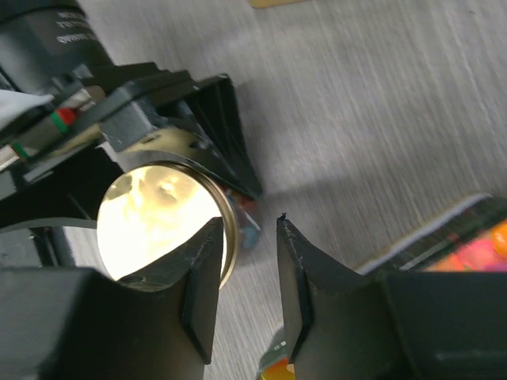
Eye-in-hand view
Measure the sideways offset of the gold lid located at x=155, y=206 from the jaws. left by 0.050 meters
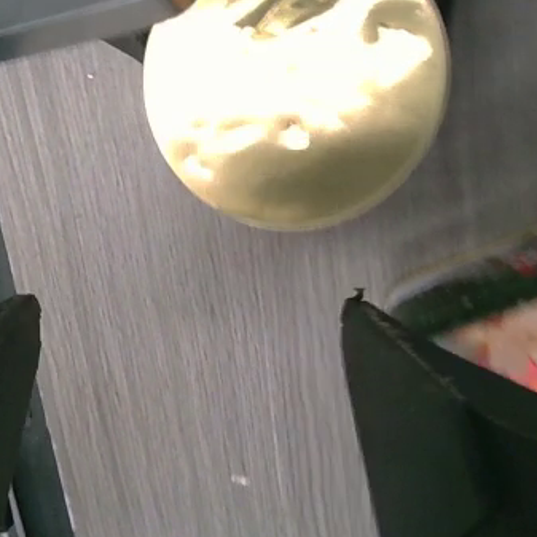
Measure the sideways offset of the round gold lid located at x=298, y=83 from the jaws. right by 0.029 meters
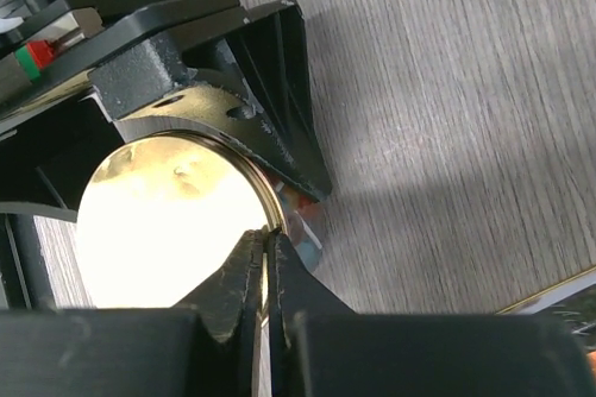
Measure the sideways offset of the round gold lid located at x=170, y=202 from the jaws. left by 0.033 meters
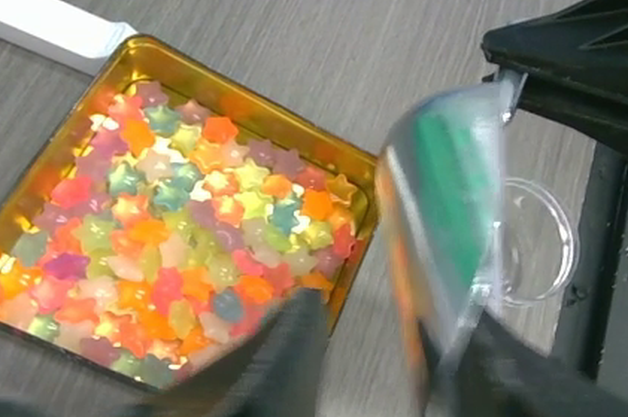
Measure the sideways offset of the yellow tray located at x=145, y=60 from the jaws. left by 0.143 meters
